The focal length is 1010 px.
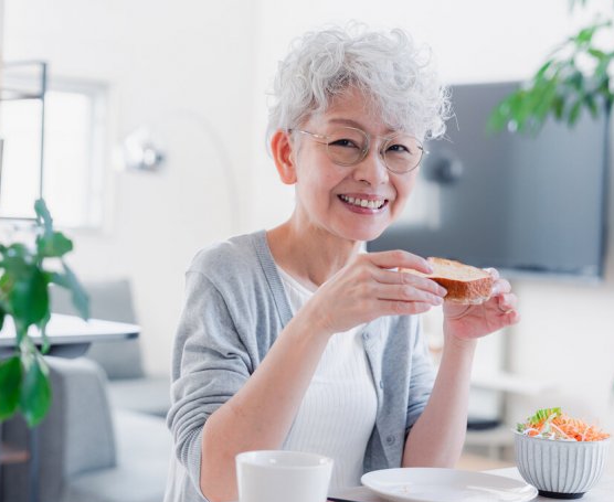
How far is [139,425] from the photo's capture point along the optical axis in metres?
3.78

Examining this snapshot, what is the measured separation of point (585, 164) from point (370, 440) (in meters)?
2.58

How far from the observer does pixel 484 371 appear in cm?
433

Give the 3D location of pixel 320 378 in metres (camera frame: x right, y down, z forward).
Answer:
(0.02, 0.20, 1.60)

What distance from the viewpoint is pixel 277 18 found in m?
5.76

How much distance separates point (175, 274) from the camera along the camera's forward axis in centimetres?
554

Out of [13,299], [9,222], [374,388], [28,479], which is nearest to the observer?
[13,299]

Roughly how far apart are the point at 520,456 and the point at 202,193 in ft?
14.6

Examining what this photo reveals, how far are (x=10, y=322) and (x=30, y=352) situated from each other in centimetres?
166

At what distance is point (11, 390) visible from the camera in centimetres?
80

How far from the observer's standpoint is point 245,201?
5.85 metres

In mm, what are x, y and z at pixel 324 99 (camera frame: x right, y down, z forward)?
(27, -236, 1573)

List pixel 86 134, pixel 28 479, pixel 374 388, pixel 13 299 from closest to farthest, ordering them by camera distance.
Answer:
pixel 13 299, pixel 374 388, pixel 28 479, pixel 86 134

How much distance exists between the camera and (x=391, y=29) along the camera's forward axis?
1.67 m

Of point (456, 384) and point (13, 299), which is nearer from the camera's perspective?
point (13, 299)

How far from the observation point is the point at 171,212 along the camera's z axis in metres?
5.52

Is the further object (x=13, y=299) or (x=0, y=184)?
(x=0, y=184)

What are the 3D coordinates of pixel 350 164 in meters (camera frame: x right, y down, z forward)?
(0.07, -0.13, 1.57)

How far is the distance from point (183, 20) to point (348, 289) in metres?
4.53

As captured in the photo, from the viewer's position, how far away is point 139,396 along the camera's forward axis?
4.51 meters

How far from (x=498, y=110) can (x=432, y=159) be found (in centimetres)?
87

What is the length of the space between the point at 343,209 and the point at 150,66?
13.3 feet

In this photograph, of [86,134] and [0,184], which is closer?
[0,184]
